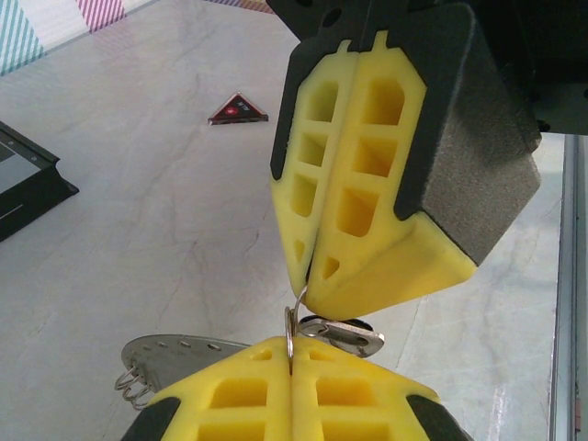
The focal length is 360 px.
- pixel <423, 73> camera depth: 6.7cm.
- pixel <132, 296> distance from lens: 27.8cm.
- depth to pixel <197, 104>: 45.4cm.
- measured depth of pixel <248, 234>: 31.7cm.
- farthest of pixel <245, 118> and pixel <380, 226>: Pixel <245, 118>.
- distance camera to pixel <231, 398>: 7.2cm.
